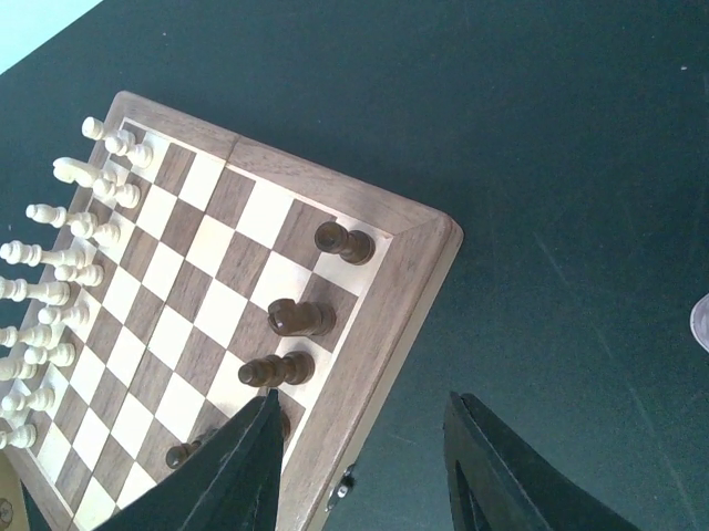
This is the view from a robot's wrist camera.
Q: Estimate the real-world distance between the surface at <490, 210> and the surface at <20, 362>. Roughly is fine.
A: 344 millimeters
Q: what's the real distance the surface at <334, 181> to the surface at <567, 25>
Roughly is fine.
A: 135 millimeters
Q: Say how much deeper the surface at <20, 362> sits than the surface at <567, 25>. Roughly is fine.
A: 111 millimeters
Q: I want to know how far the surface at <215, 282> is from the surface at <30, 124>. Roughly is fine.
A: 350 millimeters
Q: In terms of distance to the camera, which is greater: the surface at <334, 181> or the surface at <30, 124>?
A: the surface at <30, 124>
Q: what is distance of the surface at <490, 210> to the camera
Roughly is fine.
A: 210 millimeters
